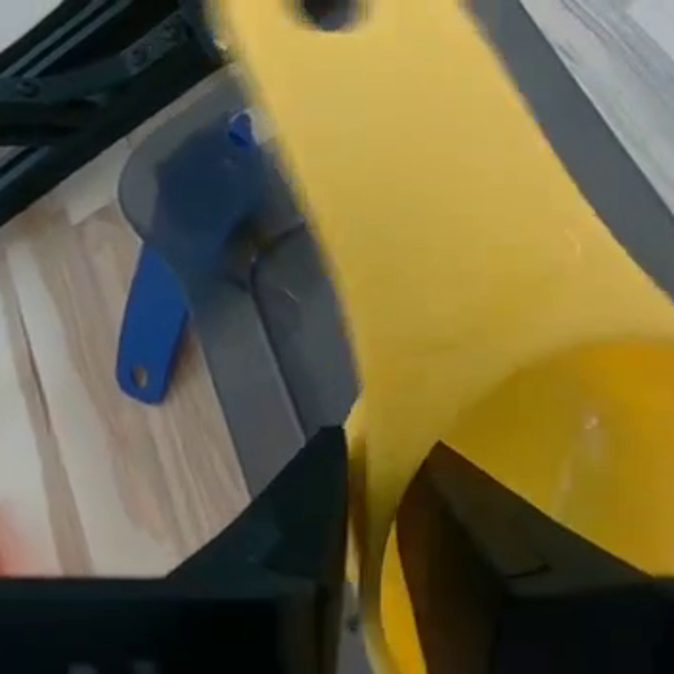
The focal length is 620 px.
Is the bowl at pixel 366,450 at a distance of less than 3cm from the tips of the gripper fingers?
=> yes
